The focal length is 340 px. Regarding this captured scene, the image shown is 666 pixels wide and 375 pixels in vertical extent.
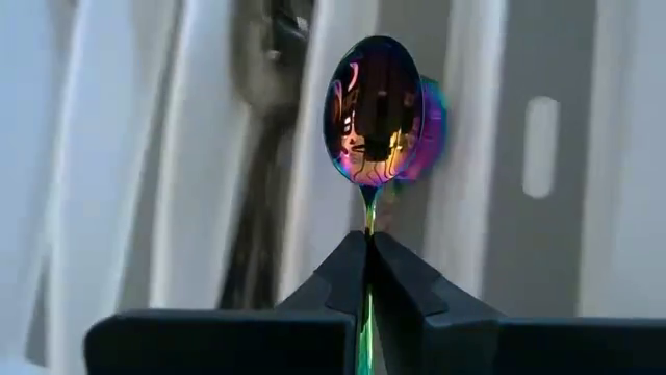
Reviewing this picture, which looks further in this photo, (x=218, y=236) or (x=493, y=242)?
(x=218, y=236)

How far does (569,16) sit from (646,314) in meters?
0.121

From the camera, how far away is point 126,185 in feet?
0.581

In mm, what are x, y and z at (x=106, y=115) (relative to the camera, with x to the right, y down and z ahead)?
(-117, -39, 170)

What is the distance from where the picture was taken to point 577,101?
136 mm

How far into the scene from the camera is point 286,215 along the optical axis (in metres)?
0.155

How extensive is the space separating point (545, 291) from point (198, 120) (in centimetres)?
17.5

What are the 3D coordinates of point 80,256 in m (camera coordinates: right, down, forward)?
(-0.129, 0.033, 0.168)

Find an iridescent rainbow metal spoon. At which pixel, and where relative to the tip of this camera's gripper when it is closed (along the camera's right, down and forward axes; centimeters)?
(374, 111), offset (0.1, -4.2, -1.1)

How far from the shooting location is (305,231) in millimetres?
151

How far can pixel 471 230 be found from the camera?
5.47 inches

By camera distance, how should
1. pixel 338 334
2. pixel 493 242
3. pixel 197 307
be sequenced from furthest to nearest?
pixel 197 307 > pixel 493 242 > pixel 338 334

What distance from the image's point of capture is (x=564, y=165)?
134 mm

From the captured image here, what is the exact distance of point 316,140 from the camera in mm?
153

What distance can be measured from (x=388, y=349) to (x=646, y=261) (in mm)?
115

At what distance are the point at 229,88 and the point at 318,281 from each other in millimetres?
130

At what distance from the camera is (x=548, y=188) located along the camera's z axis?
13.4 cm

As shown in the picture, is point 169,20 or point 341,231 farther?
point 169,20
